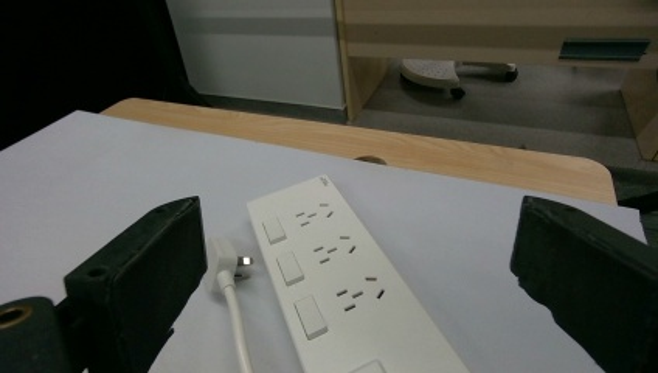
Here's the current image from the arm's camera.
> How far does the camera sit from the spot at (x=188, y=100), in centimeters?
Maybe 159.3 cm.
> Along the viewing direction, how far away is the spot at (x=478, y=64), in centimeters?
Close to 200.0 cm.
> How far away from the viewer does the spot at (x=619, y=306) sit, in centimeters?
The spot at (x=619, y=306) sits about 6.5 cm away.
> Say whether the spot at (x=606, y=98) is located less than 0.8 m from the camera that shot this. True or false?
false
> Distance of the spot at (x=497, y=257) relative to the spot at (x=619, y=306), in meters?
That's roughly 0.222 m.
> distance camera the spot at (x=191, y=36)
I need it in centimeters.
165.0 cm, roughly.
